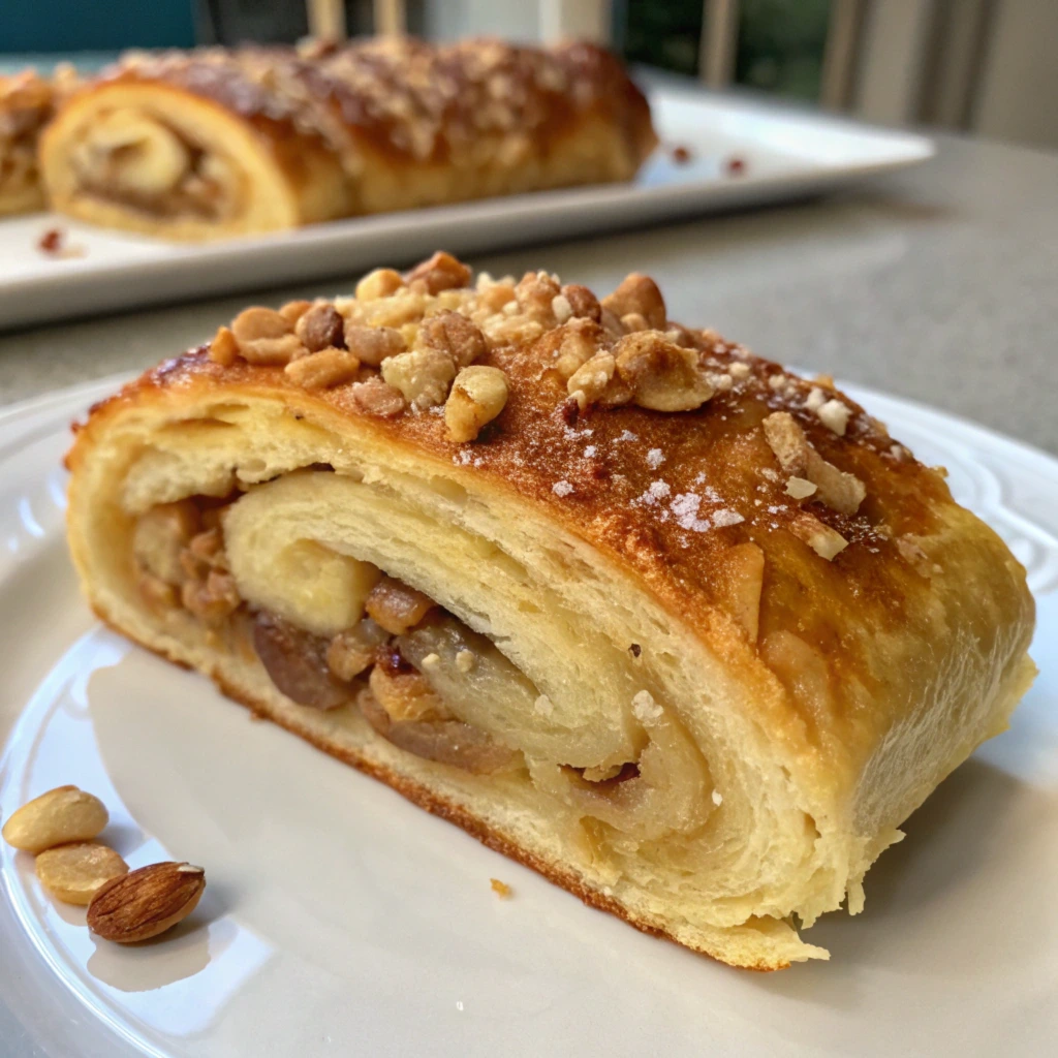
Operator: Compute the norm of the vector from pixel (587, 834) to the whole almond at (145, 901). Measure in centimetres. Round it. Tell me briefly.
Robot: Pixel (587, 834) and the whole almond at (145, 901) are 7cm apart.
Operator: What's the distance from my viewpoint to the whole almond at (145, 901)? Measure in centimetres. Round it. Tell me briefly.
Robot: Measured from the camera, the whole almond at (145, 901) is 26cm away.
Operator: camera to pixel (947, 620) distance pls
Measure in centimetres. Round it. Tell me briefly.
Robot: Looking through the camera, pixel (947, 620) is about 27cm away.
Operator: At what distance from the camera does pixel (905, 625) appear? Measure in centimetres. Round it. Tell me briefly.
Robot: The z-distance from the camera to pixel (905, 625) is 26cm.
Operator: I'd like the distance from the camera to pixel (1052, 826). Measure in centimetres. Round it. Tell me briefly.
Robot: Pixel (1052, 826) appears at a camera distance of 28cm.
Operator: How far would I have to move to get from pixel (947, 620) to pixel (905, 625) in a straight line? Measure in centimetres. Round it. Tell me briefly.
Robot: Pixel (947, 620) and pixel (905, 625) are 1cm apart.
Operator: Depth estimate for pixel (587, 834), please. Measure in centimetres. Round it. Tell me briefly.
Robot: From the viewpoint of this photo, pixel (587, 834) is 28cm away.
